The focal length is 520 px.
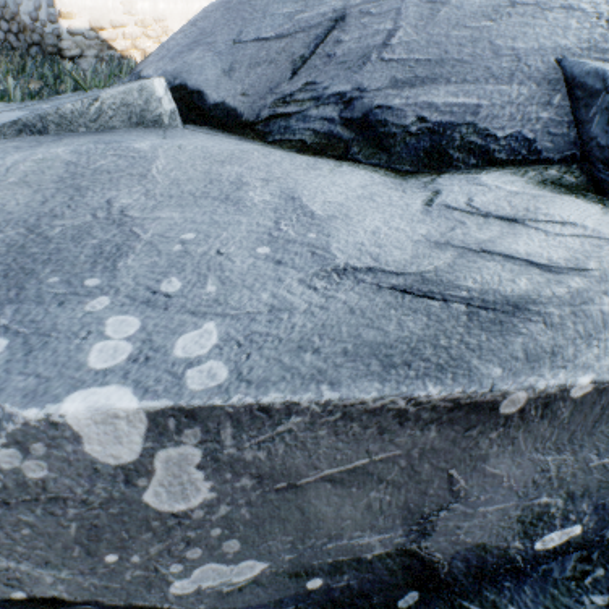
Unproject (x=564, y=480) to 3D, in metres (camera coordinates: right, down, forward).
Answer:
(0.98, 0.65, 2.23)

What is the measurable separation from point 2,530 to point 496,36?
3.77 m

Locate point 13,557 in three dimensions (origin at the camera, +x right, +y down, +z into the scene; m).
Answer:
(-1.02, 0.87, 1.85)

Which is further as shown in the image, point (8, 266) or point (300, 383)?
point (8, 266)

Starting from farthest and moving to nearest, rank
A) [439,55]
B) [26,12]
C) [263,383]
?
[26,12] > [439,55] > [263,383]

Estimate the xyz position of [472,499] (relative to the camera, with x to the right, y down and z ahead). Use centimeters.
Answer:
(63, 73, 221)

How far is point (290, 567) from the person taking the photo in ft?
7.57

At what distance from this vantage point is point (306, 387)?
164 cm

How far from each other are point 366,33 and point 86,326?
2997 mm

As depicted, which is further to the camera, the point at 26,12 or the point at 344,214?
the point at 26,12

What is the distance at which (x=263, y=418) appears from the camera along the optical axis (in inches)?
64.0

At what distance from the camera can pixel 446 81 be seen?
329 centimetres

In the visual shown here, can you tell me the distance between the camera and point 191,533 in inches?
78.2

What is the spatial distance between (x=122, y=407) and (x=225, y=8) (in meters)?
3.80

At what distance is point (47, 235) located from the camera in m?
2.01

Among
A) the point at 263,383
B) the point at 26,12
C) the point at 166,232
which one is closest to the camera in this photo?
the point at 263,383

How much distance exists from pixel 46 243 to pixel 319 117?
208cm

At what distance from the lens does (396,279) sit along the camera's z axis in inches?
84.5

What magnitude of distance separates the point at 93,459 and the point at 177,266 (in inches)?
29.3

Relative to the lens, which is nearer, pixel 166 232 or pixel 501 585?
pixel 166 232

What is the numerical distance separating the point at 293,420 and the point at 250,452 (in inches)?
8.0

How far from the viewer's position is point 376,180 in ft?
9.64

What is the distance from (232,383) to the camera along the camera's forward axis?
161 centimetres
